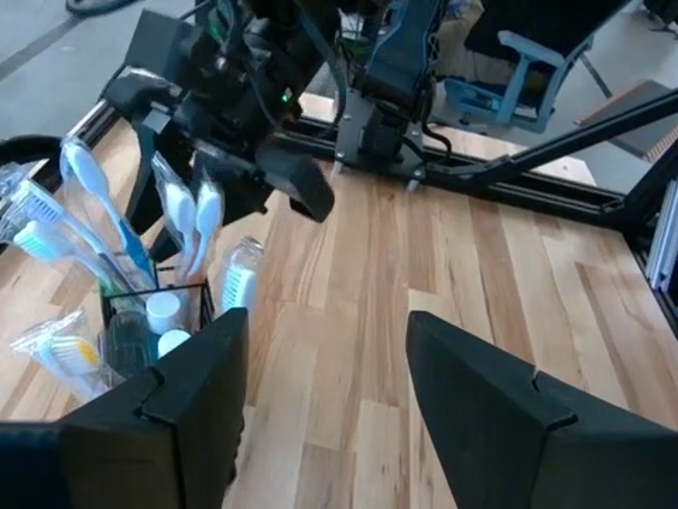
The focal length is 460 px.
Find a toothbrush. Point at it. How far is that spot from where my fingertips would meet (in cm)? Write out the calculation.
Where the fingertips would meet: pixel (334, 338), depth ≈ 11.0 cm
Toothbrush: pixel (74, 150), depth ≈ 25.5 cm
Ahead = object depth - fingertip depth = 25.5 - 11.0 = 14.5 cm
Right of the fingertips ≈ -13.2 cm
Down from the fingertips ≈ -8.0 cm
Total distance = sqrt(ahead^2 + right^2 + down^2) = sqrt(14.5^2 + (-13.2)^2 + (-8.0)^2) = 21.2 cm
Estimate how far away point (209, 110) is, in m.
0.28
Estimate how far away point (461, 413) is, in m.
0.08
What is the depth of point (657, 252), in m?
0.58
